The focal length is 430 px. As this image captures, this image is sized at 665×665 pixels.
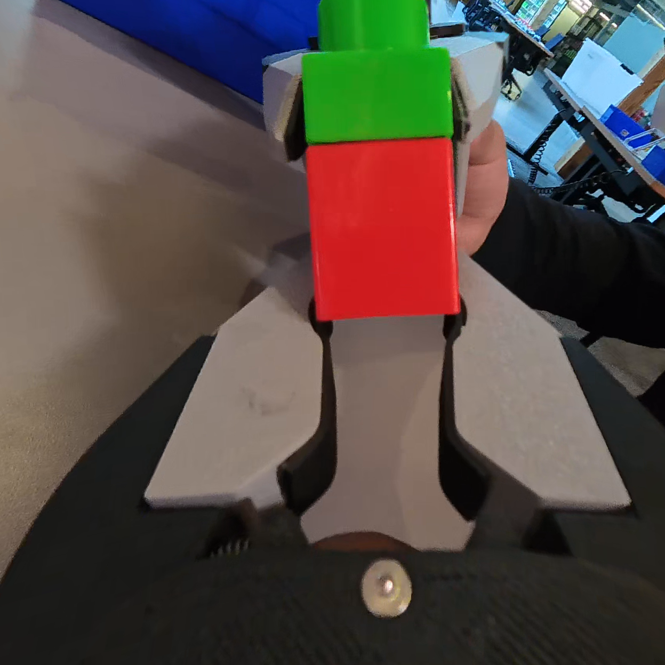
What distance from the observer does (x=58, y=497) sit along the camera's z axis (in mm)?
72

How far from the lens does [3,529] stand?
14.1 centimetres

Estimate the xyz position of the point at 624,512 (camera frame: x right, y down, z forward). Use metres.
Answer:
(0.042, 0.025, 0.059)

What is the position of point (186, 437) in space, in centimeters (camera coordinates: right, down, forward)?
(-2.3, 1.7, 7.8)

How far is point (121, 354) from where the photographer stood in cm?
18.3

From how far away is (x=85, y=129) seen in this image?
0.821 ft

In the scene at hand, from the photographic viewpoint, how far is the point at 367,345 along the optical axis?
0.805 ft

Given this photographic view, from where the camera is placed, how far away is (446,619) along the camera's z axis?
4.9 cm

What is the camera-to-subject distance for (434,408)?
0.786ft

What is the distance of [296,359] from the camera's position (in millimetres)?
91

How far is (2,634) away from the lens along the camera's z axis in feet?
0.194

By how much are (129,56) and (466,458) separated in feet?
1.208

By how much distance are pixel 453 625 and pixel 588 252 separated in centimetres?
34.8

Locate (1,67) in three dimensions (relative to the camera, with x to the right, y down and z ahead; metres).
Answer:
(-0.177, -0.148, 0.249)
